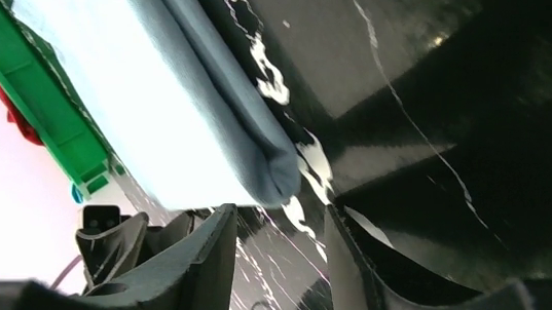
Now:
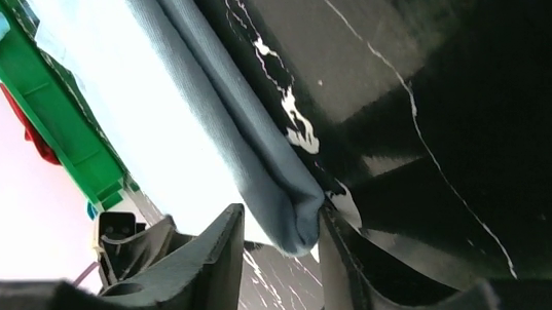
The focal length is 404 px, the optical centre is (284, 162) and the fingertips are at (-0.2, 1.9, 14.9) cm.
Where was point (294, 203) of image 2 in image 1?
[268, 158]
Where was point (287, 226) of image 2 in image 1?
[263, 179]
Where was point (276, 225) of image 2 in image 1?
[253, 179]
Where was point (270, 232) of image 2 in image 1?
[249, 187]
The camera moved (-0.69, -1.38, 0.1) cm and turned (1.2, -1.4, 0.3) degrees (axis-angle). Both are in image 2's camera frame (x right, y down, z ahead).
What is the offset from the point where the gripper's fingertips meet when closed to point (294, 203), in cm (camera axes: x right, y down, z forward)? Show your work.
In image 1: (268, 158)
Lens distortion: small
With the camera's turn undone = (268, 158) rotated by (-1.2, 1.4, -0.3) degrees = (278, 167)
Parallax in y = 167 − 203 = -36 px
Pixels from centre = 167 − 162 = 5 px
Depth = (focal length × move down − pixels from centre × move ahead) / parallax = (404 × (-1.38) − 5 × 0.1) / (-36) = (-557.52 − 0.5) / (-36) = -558.02 / (-36) = 15.5 cm
Right of the camera = (x − centre x) × depth / focal length = (294 − 284) × 15.5 / 404 = 0.4 cm
Down from the camera = (y − centre y) × depth / focal length = (203 − 162) × 15.5 / 404 = 1.6 cm
Offset = (right, down, depth) − fingertips = (0.4, 1.6, 15.5) − (-0.2, 1.9, 14.9) = (0.6, -0.3, 0.6) cm
Between the fingers? maybe
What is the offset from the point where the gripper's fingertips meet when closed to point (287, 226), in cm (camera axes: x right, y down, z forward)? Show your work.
In image 1: (263, 179)
Lens distortion: small
With the camera's turn undone = (263, 179) rotated by (-1.2, 1.4, -0.3) degrees = (273, 188)
Parallax in y = 188 − 226 = -38 px
Pixels from centre = 188 − 162 = 26 px
Depth = (focal length × move down − pixels from centre × move ahead) / parallax = (404 × (-1.38) − 26 × 0.1) / (-38) = (-557.52 − 2.6) / (-38) = -560.12 / (-38) = 14.7 cm
Right of the camera = (x − centre x) × depth / focal length = (287 − 284) × 14.7 / 404 = 0.1 cm
Down from the camera = (y − centre y) × depth / focal length = (226 − 162) × 14.7 / 404 = 2.3 cm
Offset = (right, down, depth) − fingertips = (0.1, 2.3, 14.7) − (-0.2, 1.9, 14.9) = (0.3, 0.4, -0.2) cm
Between the fingers? yes
